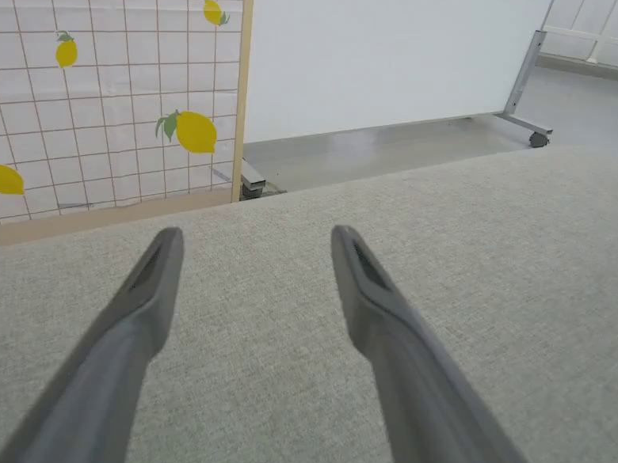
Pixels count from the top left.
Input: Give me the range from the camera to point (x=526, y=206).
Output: About 31.3 cm.
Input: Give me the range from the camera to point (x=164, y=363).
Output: About 14.7 cm.
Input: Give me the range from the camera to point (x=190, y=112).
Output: About 68.6 cm.
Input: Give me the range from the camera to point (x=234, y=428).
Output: About 13.2 cm.
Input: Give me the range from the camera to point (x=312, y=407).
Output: About 14.5 cm.
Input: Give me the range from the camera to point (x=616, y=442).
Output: About 15.7 cm.
